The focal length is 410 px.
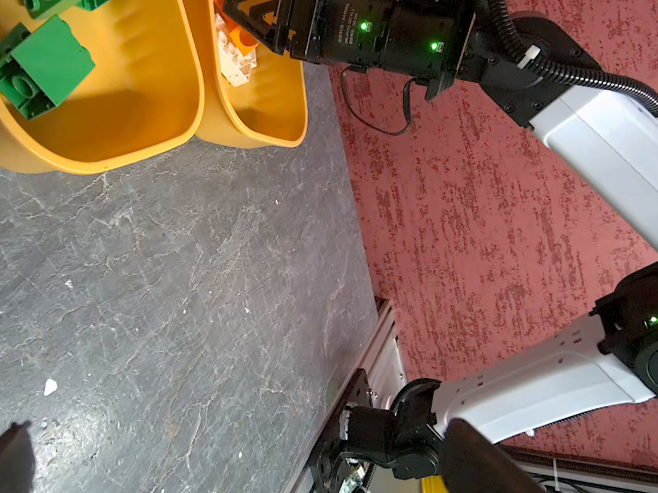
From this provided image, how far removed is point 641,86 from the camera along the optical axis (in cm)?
33.3

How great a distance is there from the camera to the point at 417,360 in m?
0.910

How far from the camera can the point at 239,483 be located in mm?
399

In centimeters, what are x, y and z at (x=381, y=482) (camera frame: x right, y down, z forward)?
(7.4, 35.7, 74.5)

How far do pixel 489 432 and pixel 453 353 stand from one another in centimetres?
39.7

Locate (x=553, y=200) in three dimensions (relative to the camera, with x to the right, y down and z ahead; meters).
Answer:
(0.339, -0.073, 0.743)

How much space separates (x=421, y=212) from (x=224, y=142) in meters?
0.499

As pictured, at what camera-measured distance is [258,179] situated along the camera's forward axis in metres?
0.474

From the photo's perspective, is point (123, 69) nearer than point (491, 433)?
Yes

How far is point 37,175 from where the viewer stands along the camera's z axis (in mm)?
228

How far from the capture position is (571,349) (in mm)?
440

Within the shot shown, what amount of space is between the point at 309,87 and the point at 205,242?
35.1cm

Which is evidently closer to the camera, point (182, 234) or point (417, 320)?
point (182, 234)

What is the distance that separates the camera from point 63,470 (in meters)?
0.237

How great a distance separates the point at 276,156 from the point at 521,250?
47.0 cm

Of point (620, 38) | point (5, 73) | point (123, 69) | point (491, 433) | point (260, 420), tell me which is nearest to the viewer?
point (5, 73)

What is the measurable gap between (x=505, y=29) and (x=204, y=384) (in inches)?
13.81

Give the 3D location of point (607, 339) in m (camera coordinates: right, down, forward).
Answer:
(0.223, 0.070, 0.414)

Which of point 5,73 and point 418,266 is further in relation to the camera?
point 418,266

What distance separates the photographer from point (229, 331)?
40.1cm

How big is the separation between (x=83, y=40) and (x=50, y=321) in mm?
188

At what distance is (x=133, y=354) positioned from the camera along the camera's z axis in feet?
0.959

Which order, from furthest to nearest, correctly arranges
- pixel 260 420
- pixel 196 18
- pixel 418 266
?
pixel 418 266 → pixel 260 420 → pixel 196 18
